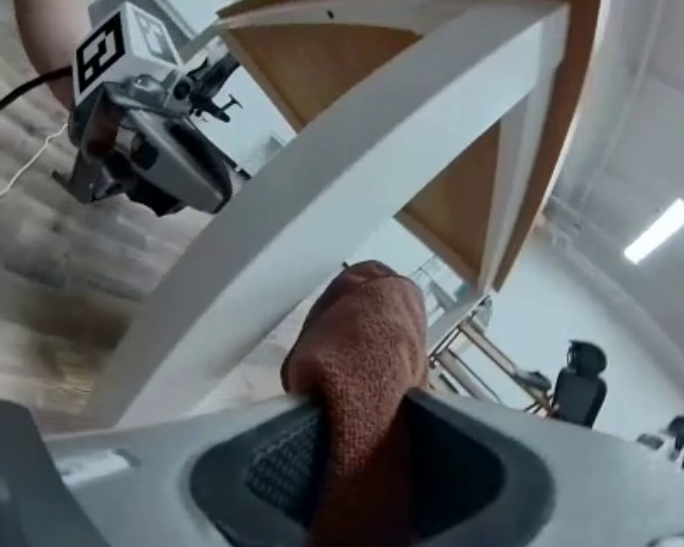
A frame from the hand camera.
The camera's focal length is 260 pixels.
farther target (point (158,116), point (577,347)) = point (577,347)
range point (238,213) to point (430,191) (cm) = 56.1
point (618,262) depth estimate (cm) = 250.8
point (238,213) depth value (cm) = 12.2
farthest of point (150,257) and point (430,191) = point (150,257)
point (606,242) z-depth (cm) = 245.0
